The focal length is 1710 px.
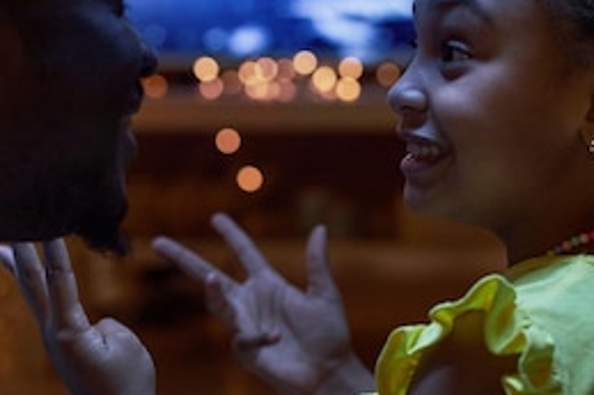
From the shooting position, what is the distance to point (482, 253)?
4355mm

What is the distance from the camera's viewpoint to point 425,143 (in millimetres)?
968

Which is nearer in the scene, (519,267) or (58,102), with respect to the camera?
(58,102)

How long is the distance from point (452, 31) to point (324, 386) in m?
0.43

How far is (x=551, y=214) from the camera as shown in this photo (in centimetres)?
95

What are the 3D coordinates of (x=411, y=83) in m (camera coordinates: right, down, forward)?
(0.06, -0.06, 0.97)

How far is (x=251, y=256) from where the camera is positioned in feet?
4.39

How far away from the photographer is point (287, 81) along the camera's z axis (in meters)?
4.12

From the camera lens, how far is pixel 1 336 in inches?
121

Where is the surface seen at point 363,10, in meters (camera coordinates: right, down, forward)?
(0.16, -0.45, 4.14)

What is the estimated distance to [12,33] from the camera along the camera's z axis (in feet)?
2.26

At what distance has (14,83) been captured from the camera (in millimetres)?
696

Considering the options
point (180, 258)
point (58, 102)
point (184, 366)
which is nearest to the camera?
point (58, 102)

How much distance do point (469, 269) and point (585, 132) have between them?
3.43 meters

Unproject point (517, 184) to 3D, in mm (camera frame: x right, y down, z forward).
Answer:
(121, -7, 944)

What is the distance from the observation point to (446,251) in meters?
4.35

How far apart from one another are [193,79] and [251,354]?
9.81 feet

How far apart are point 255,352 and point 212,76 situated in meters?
2.95

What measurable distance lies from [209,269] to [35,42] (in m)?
0.59

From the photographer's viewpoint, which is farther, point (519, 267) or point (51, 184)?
point (519, 267)

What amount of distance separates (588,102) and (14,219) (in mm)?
344

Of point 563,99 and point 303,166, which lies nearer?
point 563,99

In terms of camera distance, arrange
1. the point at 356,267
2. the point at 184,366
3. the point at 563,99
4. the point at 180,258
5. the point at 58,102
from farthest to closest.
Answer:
1. the point at 356,267
2. the point at 184,366
3. the point at 180,258
4. the point at 563,99
5. the point at 58,102
